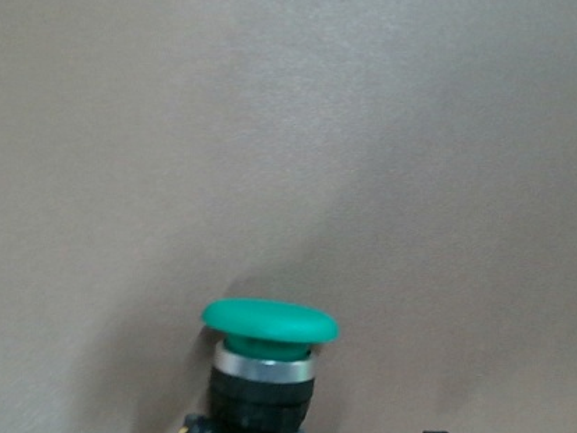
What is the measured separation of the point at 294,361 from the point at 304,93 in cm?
8.6

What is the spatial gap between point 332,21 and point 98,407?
0.143m

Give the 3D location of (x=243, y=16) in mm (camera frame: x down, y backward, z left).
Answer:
(-65, -178, 15)

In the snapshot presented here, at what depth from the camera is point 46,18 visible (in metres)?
0.172

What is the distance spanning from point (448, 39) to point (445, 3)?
0.042 ft

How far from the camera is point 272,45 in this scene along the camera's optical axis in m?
0.178

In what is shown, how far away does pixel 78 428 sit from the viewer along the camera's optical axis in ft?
0.526

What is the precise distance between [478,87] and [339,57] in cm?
4.9

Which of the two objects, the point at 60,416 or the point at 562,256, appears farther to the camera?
the point at 562,256

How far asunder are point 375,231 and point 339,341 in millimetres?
37

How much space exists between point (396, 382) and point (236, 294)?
59 millimetres

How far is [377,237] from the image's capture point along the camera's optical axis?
0.175 metres

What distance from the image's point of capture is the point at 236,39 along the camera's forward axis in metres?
0.177

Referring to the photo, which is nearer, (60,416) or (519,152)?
(60,416)

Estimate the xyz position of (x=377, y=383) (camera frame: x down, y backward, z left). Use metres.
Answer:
(0.054, -0.171, -0.028)

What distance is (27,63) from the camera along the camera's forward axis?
0.170 metres

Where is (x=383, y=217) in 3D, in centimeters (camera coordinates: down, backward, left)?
(0.1, -17.6, -3.1)

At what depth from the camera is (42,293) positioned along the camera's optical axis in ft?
0.536

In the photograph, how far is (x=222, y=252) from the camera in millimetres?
170

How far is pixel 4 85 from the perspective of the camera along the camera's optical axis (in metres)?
0.169
